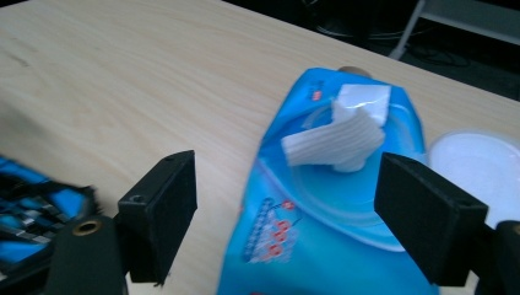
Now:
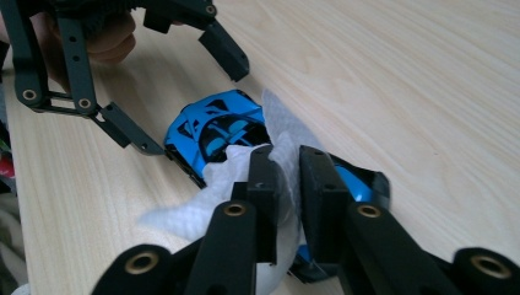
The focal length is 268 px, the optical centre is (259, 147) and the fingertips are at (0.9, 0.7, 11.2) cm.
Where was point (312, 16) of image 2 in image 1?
[87, 80]
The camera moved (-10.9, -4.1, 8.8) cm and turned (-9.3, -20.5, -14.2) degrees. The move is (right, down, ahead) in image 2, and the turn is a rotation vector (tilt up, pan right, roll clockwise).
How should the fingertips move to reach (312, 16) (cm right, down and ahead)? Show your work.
Match in image 1: (87, 80)
Lens distortion: small
With the camera's turn undone = (87, 80) rotated by (9.3, 20.5, 14.2) degrees = (218, 17)
Parallax in x = 218 − 312 = -94 px
Pixels from centre = 218 − 259 = -41 px
Depth = (focal length × move right − pixels from centre × move ahead) ÷ parallax = (268 × (-10.9) − (-41) × 8.8) ÷ (-94) = (-2921.2 − (-360.8)) ÷ (-94) = -2560.4 ÷ (-94) = 27.2 cm
Right of the camera = (x − centre x) × depth ÷ focal length = (312 − 259) × 27.2 ÷ 268 = 5.4 cm
Down from the camera = (y − centre y) × depth ÷ focal length = (16 − 147) × 27.2 ÷ 268 = -13.3 cm
From the fingertips = (right, down, depth) − fingertips = (5.4, -13.3, 27.2) − (0.9, 0.7, 11.2) = (4.5, -14.0, 16.0) cm
Is that point where the fingertips would close? no
